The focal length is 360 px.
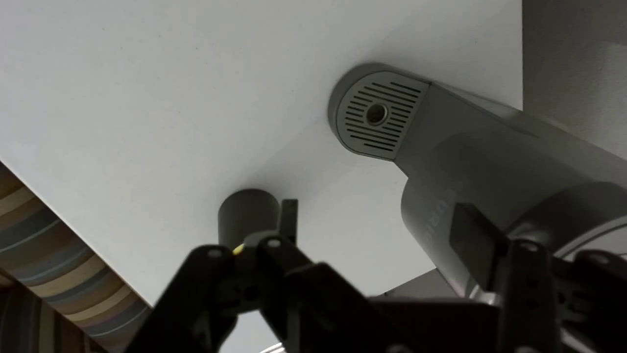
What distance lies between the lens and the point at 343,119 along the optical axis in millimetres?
430

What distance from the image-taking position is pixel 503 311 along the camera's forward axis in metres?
0.082

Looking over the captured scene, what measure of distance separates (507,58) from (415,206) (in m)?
0.336

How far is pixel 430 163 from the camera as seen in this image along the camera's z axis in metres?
0.261

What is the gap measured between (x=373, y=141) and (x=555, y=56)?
39.2 centimetres

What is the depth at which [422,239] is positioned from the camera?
10.38 inches

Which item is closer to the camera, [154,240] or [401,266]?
[154,240]

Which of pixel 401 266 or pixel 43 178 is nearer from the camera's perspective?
pixel 43 178

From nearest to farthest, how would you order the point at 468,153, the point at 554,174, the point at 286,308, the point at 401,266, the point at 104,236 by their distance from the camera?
the point at 286,308
the point at 554,174
the point at 468,153
the point at 104,236
the point at 401,266

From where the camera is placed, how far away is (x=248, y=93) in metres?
0.408

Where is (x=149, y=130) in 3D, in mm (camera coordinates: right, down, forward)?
(-182, -53, 399)

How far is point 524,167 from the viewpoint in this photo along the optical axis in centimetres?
21.4

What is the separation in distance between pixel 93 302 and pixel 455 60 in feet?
2.084

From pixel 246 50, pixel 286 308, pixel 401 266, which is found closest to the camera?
pixel 286 308

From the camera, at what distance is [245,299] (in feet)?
0.377

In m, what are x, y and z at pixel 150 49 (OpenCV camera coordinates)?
(-0.164, -0.128, 0.359)

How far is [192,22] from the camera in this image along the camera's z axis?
14.06 inches

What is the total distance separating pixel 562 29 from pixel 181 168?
622 mm

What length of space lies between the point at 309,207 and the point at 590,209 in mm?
370

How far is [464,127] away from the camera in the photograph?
1.206 ft

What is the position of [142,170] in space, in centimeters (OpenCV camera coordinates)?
(-20.1, -0.9, 42.0)

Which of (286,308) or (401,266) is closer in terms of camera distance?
(286,308)

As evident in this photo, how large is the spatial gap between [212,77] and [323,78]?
0.412ft
